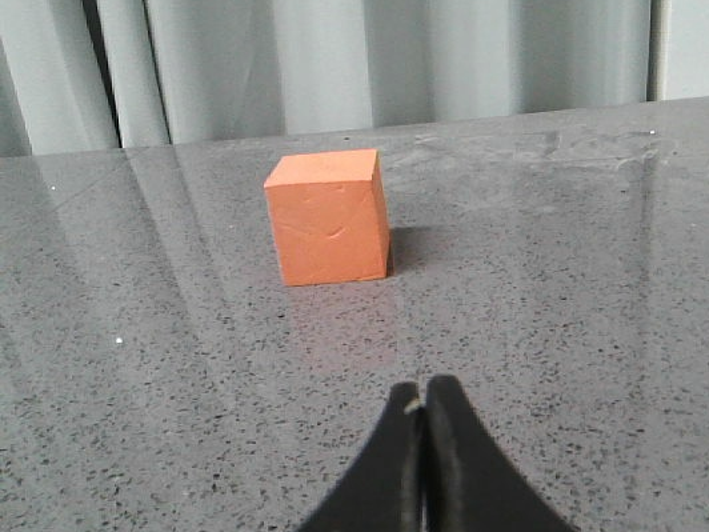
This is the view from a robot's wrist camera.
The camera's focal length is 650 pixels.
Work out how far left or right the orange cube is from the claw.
left by 2 inches
